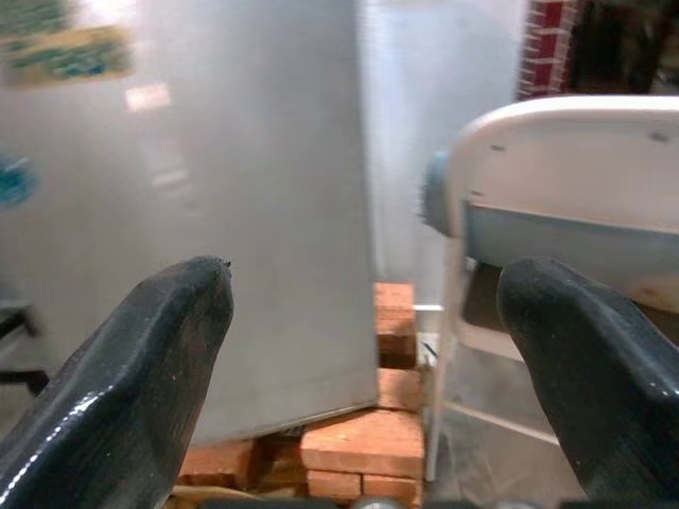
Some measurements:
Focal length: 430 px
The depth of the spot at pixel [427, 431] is 82 cm.
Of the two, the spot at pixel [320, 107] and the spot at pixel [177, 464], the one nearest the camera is the spot at pixel [177, 464].
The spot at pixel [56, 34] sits 42 cm from the camera.
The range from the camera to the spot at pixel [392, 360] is 94 cm.
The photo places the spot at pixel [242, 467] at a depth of 86 cm.
